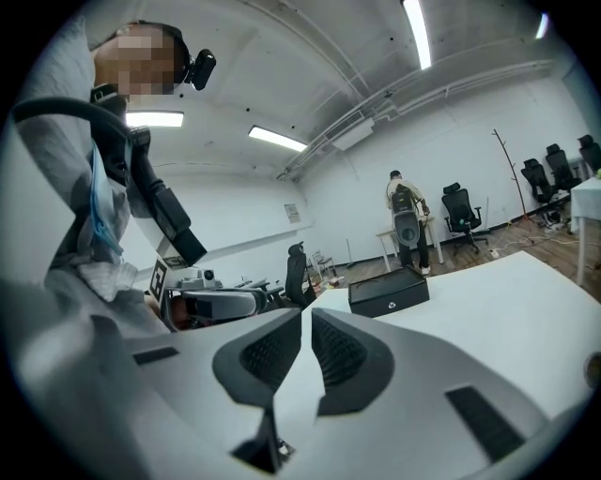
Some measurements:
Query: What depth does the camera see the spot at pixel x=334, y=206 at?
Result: The depth of the spot at pixel x=334, y=206 is 371 centimeters.
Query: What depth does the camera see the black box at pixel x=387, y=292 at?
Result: The depth of the black box at pixel x=387, y=292 is 37 centimeters.
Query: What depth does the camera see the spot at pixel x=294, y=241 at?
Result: The depth of the spot at pixel x=294, y=241 is 371 centimeters.
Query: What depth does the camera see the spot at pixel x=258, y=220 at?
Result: The depth of the spot at pixel x=258, y=220 is 308 centimeters.
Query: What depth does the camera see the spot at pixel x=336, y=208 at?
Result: The depth of the spot at pixel x=336, y=208 is 368 centimeters.
